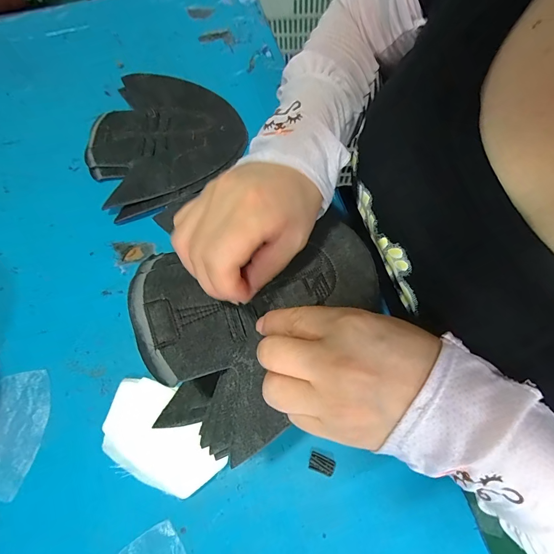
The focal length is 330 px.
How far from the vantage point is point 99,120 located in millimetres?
401

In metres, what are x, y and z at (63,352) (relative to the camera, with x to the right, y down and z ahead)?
(-0.188, 0.068, 0.300)

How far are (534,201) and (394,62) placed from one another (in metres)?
0.184

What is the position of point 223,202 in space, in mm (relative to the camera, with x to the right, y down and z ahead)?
(-31, -43, 197)

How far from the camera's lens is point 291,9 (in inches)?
31.94

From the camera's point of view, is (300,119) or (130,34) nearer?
(300,119)

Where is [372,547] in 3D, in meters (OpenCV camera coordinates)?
(0.069, 0.193, 0.227)

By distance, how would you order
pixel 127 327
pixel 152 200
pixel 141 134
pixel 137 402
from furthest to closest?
pixel 141 134 → pixel 152 200 → pixel 127 327 → pixel 137 402

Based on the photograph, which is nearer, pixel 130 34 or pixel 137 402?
pixel 137 402

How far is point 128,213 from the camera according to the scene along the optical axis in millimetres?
347

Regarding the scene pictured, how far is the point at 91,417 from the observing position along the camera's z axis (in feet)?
0.903

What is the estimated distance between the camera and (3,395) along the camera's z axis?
0.939 feet

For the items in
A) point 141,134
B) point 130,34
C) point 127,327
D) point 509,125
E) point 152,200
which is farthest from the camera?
point 130,34

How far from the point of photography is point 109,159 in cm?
37.2

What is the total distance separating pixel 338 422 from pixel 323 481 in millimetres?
110

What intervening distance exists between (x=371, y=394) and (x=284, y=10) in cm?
95.1

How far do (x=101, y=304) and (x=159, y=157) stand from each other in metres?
0.172

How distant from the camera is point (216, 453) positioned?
202 millimetres

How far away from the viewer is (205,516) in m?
0.242

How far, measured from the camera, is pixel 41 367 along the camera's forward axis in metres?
0.293

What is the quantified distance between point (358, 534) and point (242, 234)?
0.227 m

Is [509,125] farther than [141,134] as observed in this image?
No

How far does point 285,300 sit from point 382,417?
106 mm
